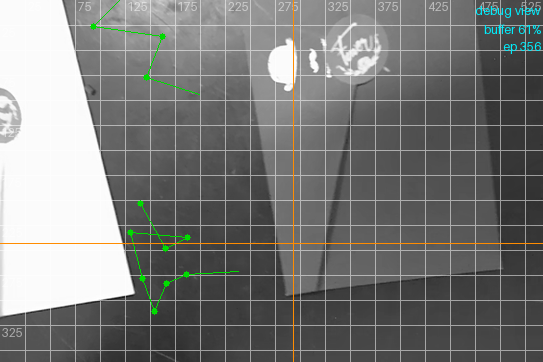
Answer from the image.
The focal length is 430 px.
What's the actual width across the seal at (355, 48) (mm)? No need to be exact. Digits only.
30

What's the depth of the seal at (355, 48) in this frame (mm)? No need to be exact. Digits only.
208

